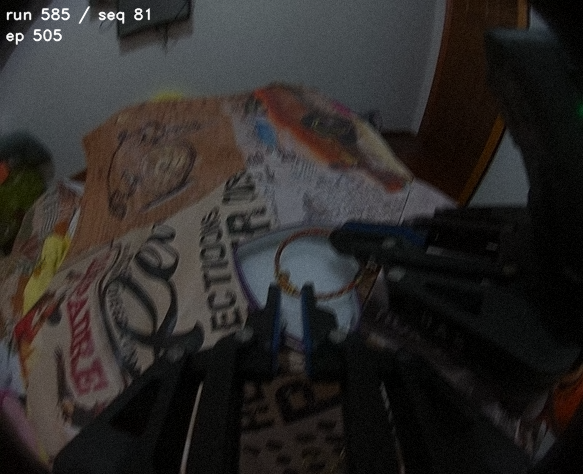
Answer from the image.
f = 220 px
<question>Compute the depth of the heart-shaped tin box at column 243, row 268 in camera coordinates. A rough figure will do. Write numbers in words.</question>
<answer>six inches</answer>
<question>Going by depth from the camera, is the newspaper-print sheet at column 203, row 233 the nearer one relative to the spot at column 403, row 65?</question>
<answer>yes</answer>
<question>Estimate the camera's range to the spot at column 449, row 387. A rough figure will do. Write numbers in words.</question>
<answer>two inches</answer>
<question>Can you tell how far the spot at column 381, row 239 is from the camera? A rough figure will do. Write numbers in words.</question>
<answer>five inches</answer>
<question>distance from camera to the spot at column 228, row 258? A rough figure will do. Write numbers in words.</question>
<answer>seven inches</answer>
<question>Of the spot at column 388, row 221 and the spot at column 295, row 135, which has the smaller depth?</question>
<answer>the spot at column 388, row 221</answer>
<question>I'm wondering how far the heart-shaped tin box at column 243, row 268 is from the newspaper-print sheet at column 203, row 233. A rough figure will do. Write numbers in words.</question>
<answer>three inches</answer>
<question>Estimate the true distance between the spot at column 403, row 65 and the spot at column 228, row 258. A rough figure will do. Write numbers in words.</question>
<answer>seventy-eight inches</answer>
